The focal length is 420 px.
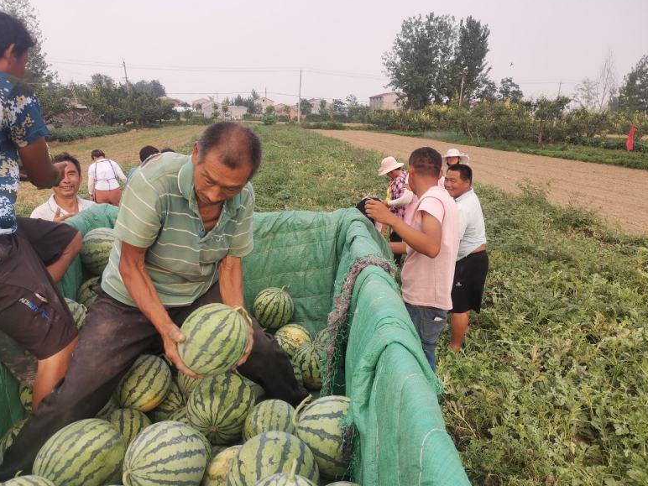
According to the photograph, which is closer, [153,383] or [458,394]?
[153,383]

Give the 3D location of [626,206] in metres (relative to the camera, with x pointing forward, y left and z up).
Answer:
(13.11, -9.44, 1.13)

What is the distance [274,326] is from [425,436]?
258 centimetres

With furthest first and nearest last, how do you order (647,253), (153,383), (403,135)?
(403,135) → (647,253) → (153,383)

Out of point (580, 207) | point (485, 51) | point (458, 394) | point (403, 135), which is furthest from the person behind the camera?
point (485, 51)

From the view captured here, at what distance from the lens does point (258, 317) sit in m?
3.62

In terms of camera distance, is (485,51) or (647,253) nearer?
(647,253)

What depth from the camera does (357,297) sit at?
8.66 feet

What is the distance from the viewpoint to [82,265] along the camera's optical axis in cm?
350

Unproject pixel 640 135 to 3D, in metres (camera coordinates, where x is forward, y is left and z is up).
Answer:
(29.49, -22.20, 7.55)

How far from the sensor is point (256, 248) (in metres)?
3.92

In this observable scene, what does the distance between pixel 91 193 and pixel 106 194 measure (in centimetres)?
56

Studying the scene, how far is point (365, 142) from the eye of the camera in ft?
117

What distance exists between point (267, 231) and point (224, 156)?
1988 millimetres

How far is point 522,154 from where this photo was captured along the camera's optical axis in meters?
27.5

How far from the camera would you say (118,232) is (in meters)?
2.20

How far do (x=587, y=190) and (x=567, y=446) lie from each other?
15.6m

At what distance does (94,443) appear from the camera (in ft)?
6.39

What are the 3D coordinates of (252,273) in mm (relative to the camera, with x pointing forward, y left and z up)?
(3944, 681, -286)

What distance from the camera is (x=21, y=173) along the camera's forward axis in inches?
96.9

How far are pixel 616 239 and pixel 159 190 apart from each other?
28.7 feet

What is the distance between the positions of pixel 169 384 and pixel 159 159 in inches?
54.3

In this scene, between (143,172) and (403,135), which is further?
(403,135)
